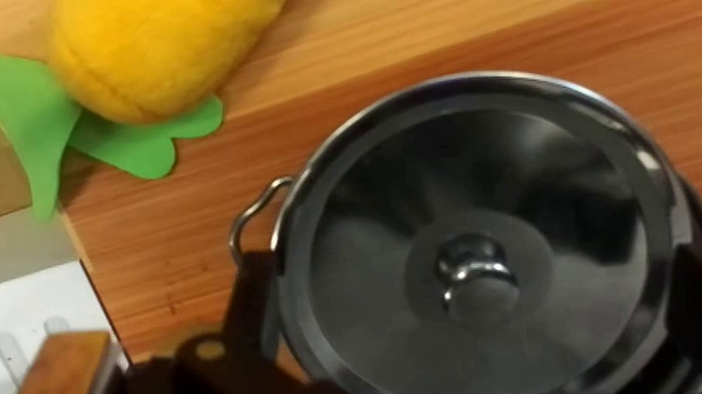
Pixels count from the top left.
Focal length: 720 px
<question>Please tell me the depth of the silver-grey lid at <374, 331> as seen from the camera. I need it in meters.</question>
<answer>0.177 meters.</answer>
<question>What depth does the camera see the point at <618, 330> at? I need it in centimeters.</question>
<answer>17.1 centimeters.</answer>
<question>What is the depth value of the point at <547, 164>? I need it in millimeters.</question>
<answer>166 millimeters.</answer>
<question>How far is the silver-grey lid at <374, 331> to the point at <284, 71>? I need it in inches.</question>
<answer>2.9 inches.</answer>
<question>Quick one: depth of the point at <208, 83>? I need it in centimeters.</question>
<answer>17.1 centimeters.</answer>
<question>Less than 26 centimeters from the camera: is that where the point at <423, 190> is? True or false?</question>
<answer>True.</answer>
